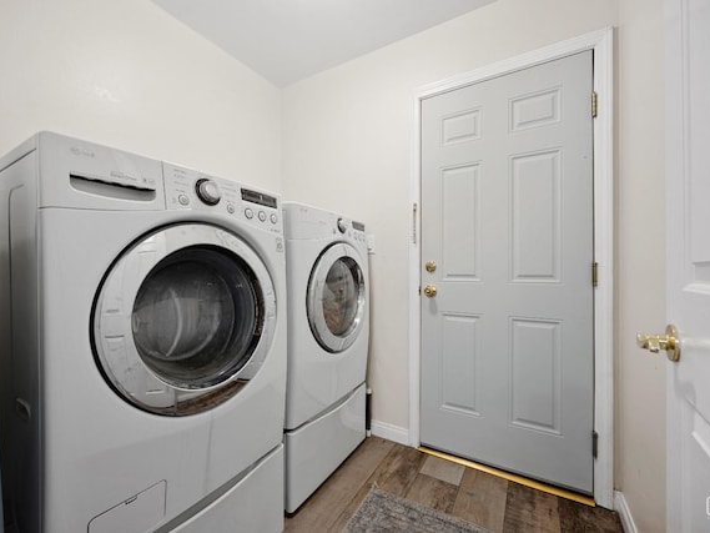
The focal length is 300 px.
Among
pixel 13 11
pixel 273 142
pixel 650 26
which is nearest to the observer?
pixel 650 26

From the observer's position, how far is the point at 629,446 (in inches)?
43.2

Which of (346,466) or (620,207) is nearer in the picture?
(620,207)

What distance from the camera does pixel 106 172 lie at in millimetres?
666

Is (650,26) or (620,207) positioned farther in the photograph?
(620,207)

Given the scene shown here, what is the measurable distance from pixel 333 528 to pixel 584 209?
164cm

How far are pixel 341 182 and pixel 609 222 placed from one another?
1393 mm

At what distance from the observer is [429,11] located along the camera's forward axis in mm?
1534

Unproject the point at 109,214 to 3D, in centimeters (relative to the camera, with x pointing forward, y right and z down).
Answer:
(66, -55, -12)

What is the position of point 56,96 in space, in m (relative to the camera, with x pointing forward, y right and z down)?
(1.21, -1.21, -0.69)

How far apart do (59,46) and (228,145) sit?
0.78 m

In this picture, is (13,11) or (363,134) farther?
(363,134)

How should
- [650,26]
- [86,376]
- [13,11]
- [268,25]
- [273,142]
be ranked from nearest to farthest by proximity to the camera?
[86,376] → [650,26] → [13,11] → [268,25] → [273,142]

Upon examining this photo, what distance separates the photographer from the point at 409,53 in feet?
5.60

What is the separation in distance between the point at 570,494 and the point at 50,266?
1.95 meters

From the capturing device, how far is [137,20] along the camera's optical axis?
1.44 meters

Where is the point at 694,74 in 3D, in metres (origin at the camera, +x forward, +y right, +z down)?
(0.48, 0.54, -0.31)

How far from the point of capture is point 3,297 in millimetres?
764

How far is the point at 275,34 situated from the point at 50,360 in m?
1.87

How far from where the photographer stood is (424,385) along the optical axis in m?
1.65

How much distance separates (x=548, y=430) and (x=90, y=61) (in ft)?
8.53

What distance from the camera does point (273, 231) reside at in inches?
41.0

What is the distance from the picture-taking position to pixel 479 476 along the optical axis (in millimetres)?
1420
